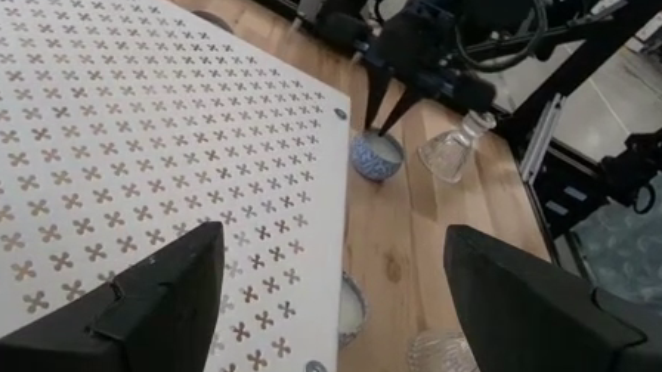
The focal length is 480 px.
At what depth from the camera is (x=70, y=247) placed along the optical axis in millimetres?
154

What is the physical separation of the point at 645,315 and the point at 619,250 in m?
3.03

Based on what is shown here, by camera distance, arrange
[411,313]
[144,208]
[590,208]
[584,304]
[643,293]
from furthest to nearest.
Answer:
[643,293]
[590,208]
[411,313]
[144,208]
[584,304]

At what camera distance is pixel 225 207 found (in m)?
0.20

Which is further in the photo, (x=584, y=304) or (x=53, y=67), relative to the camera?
(x=53, y=67)

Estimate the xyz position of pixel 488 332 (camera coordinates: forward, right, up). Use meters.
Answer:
(0.092, 0.029, -0.027)

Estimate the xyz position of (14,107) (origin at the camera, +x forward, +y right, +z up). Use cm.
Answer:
(17.8, -12.5, 3.1)

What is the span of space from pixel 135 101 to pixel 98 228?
0.250ft

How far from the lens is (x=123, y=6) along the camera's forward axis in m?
0.26

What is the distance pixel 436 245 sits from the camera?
540mm

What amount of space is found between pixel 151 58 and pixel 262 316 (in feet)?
0.49

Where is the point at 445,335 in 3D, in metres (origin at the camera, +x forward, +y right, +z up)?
(0.449, 0.103, -0.136)

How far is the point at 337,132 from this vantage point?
0.944 ft

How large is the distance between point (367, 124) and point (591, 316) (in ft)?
1.60

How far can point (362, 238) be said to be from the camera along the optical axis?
1.584 ft

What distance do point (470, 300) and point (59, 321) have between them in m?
0.07

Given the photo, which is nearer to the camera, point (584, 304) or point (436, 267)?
point (584, 304)

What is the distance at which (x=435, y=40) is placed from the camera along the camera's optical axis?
1.478 feet

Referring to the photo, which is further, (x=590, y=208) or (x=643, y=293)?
(x=643, y=293)

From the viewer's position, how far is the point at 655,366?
0.186ft

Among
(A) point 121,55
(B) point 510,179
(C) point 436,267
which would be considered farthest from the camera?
(B) point 510,179

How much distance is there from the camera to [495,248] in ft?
0.30

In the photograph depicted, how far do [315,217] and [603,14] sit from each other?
0.69m
